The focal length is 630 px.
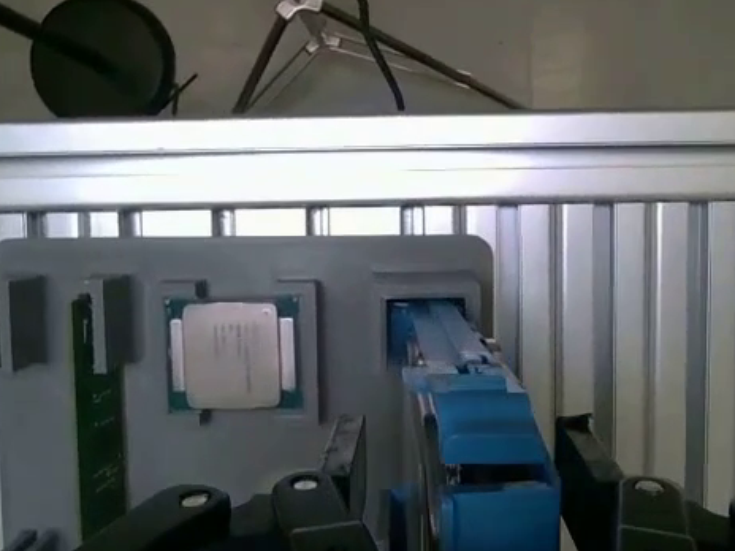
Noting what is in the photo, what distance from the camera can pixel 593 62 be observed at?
1.042 metres

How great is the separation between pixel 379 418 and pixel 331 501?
0.149m

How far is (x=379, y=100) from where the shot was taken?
3.429 ft

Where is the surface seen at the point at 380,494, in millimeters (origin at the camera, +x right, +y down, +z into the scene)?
(6, 88, 257)

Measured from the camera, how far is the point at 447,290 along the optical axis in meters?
0.235

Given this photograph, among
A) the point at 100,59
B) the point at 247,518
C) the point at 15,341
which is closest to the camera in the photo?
the point at 247,518

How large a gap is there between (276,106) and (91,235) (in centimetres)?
82.2

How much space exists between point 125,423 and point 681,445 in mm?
235

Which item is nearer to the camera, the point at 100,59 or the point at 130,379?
the point at 130,379

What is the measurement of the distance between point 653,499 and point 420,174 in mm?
181

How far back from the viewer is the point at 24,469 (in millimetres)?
271

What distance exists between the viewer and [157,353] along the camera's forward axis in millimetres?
262

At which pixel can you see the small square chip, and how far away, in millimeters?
(230, 353), 252 millimeters

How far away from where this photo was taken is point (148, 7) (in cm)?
107.6

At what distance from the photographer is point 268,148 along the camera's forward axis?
26.5cm

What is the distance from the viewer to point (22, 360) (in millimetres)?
254

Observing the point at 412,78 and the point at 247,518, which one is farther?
the point at 412,78

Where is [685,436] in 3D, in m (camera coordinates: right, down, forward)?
(0.137, 0.069, 0.264)
